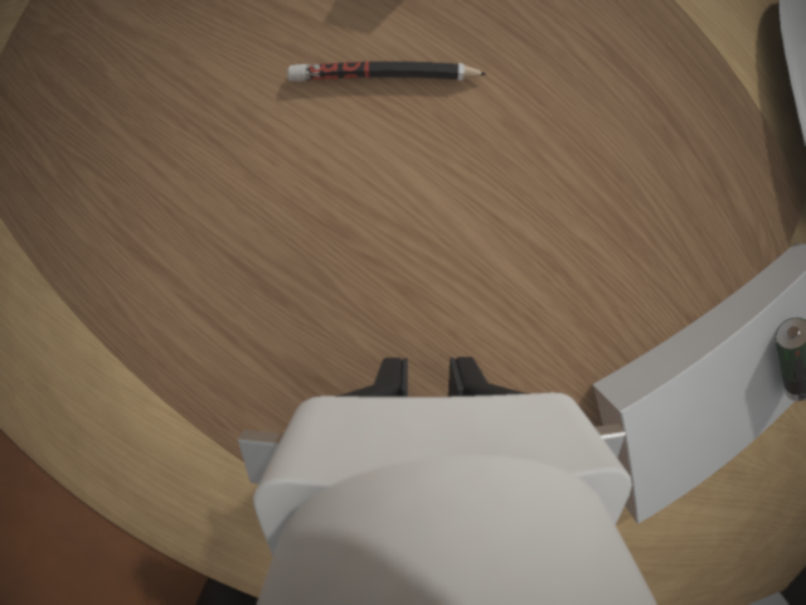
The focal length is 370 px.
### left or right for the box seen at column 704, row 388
Right

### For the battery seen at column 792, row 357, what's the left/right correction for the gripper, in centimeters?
Right: 20.8 cm

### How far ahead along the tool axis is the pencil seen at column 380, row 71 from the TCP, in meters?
0.024 m

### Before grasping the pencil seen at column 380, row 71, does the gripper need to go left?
Yes

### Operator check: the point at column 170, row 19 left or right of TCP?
Left

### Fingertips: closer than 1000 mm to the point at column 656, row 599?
Yes

